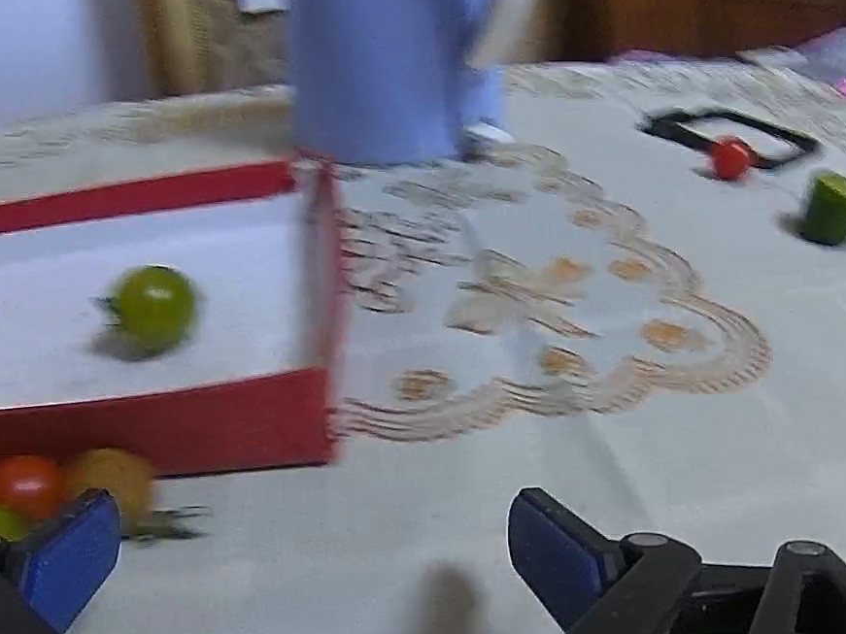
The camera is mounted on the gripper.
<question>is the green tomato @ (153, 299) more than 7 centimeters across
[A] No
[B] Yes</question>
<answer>[A]</answer>
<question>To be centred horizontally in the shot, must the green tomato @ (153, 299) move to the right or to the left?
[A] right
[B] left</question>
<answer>[A]</answer>
